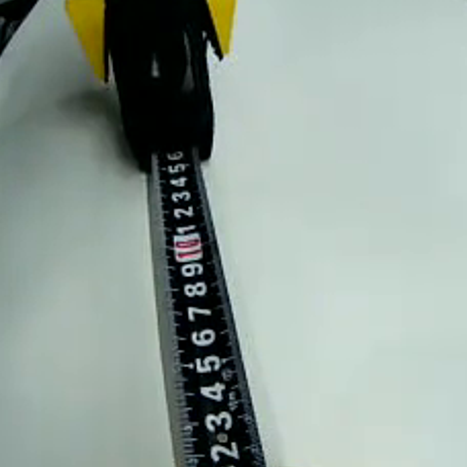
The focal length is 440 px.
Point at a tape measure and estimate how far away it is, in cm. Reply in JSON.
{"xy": [211, 406], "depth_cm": 13.3}
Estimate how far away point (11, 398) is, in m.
0.147
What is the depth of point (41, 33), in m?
0.364
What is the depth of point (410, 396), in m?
0.139
